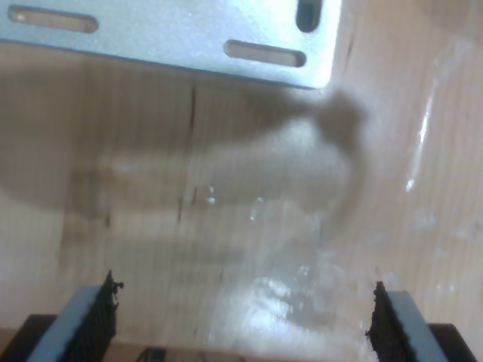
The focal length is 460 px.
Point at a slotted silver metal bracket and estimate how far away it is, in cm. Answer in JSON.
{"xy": [181, 38], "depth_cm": 16.9}
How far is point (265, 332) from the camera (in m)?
0.191
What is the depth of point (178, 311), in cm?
18.7
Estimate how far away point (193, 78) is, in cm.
17.5
